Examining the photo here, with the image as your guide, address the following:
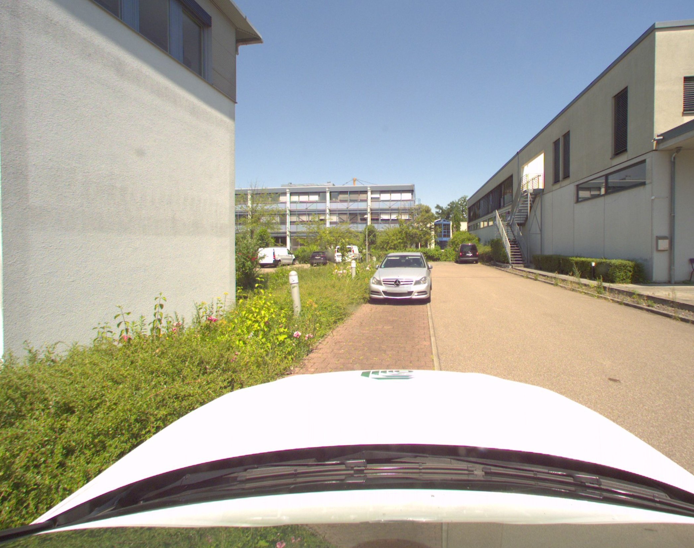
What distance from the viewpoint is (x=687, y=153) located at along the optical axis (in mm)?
9755

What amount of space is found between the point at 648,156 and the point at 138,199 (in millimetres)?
16061

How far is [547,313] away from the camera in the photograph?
7195mm

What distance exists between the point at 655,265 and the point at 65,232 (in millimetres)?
16525

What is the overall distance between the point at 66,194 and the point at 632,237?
17002 millimetres

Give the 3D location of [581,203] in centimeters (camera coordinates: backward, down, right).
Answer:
(-1523, -358, 1221)

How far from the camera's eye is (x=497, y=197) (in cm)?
3322

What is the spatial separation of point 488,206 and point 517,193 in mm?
16834

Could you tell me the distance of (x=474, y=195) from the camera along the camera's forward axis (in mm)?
47229

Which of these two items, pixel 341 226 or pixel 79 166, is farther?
pixel 341 226

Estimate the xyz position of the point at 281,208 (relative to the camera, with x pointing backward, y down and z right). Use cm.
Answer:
(-4841, -964, -934)

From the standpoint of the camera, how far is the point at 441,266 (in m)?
26.5

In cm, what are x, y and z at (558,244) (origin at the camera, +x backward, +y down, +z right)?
(-1822, -176, 1291)

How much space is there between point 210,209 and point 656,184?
15.0 metres

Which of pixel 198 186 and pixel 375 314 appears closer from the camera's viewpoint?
pixel 375 314

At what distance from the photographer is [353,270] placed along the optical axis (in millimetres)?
13510

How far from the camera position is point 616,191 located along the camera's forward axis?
12191 mm

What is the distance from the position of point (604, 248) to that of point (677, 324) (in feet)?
30.5

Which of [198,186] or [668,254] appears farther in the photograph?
[668,254]

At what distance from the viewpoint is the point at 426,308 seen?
26.7 feet

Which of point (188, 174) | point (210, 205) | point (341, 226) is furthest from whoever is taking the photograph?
point (341, 226)

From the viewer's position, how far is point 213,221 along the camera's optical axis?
32.8 feet

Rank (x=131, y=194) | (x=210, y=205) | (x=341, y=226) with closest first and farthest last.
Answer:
(x=131, y=194) < (x=210, y=205) < (x=341, y=226)
